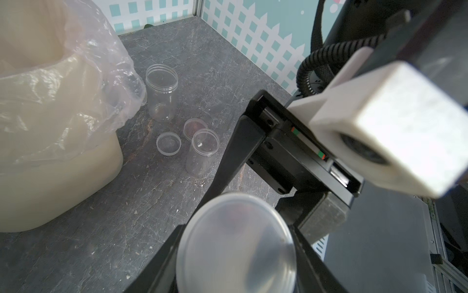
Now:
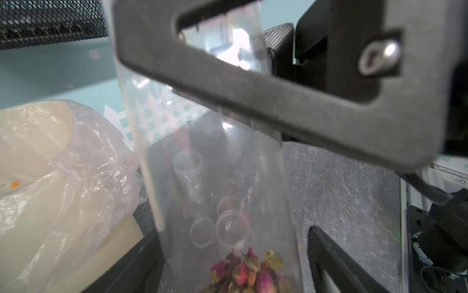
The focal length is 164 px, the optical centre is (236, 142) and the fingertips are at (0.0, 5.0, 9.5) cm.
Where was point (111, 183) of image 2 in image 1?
[126, 82]
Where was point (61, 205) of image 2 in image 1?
[81, 90]
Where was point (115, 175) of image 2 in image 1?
[129, 75]
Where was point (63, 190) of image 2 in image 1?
[82, 76]
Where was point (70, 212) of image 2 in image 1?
[95, 99]
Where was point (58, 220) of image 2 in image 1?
[81, 103]
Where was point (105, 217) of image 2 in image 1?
[120, 111]
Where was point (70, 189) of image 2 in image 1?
[92, 78]
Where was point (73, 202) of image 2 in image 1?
[98, 91]
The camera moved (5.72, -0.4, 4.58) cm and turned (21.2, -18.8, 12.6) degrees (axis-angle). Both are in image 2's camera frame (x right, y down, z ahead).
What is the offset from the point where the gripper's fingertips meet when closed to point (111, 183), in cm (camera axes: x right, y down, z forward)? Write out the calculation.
Match in image 1: (126, 82)
Lens distortion: small
With the camera's turn undone = (126, 82) rotated by (-21.2, 18.8, -12.6) degrees = (192, 164)
Shift in x = 192 - 111 = 81 px
Pixels from centre = 192 - 236 = -44 px
Depth = (focal length * move right - pixels from centre * move ahead) / shift = (164 * 5.72 - (-44) * 4.58) / 81 = (938.08 - (-201.52)) / 81 = 1139.6 / 81 = 14.1 cm
Right of the camera = (x - centre x) * depth / focal length = (111 - 236) * 14.1 / 164 = -10.7 cm
Down from the camera = (y - centre y) * depth / focal length = (183 - 142) * 14.1 / 164 = 3.5 cm
From the fingertips = (right, down, depth) - fingertips = (-10.7, 3.5, 14.1) - (0.0, 5.0, 9.5) = (-10.7, -1.5, 4.6) cm
Would closing now pinch that exact spot? no
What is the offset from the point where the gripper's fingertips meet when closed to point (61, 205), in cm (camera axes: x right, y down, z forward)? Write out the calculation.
Match in image 1: (81, 90)
Lens distortion: small
With the camera's turn undone = (81, 90) rotated by (-21.2, 18.8, -12.6) degrees = (162, 179)
Shift in x = 162 - 61 = 101 px
Pixels from centre = 162 - 236 = -74 px
Depth = (focal length * move right - pixels from centre * move ahead) / shift = (164 * 5.72 - (-74) * 4.58) / 101 = (938.08 - (-338.92)) / 101 = 1277 / 101 = 12.6 cm
Right of the camera ≈ -13.6 cm
Down from the camera ≈ 4.6 cm
From the fingertips = (right, down, depth) - fingertips = (-13.6, 4.6, 12.6) - (0.0, 5.0, 9.5) = (-13.6, -0.4, 3.1) cm
Would closing now pinch that exact spot? no
